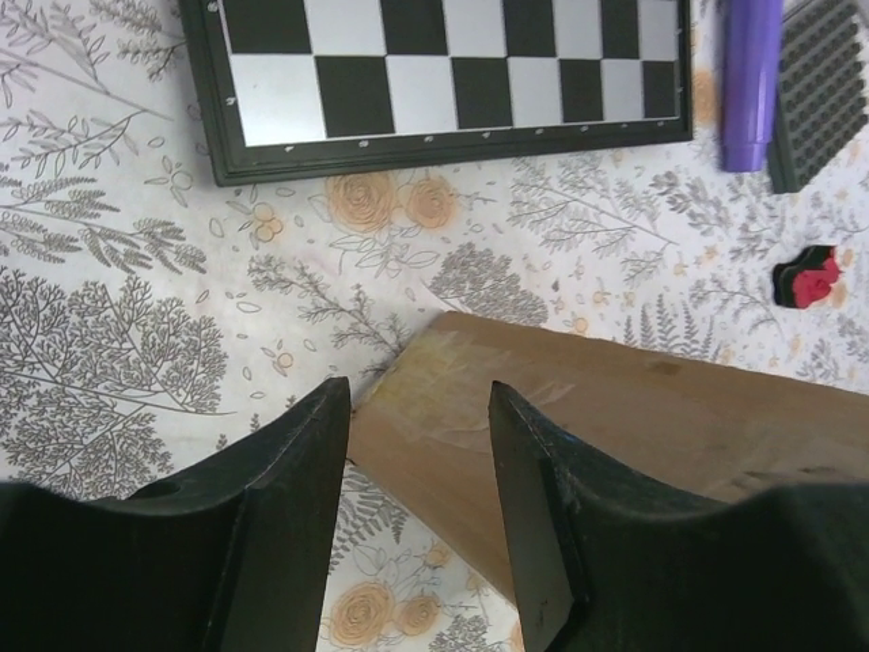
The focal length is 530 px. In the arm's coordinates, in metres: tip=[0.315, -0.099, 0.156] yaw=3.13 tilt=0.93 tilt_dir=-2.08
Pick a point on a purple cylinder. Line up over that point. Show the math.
Purple cylinder: pixel (747, 80)
Going straight down, the gripper lands at: (276, 343)
Error right in the picture: about 0.333 m
Error up in the picture: about 0.177 m
Picture right, in the arm's axes = (cos(yaw), sin(yaw)) = (cos(3.13), sin(3.13)) = (-1.000, 0.012)
Picture up, in the arm's axes = (-sin(yaw), cos(yaw)) = (-0.012, -1.000)
Move = error right * picture right + error up * picture up = 0.333 * (-1.000, 0.012) + 0.177 * (-0.012, -1.000) = (-0.335, -0.173) m
Goal = tip + move = (0.315, -0.099) + (-0.335, -0.173) = (-0.020, -0.272) m
Length of the move = sqrt((-0.335)^2 + (-0.173)^2) = 0.377 m
Lined up already (within 0.02 m)? 0.377 >= 0.02, so no
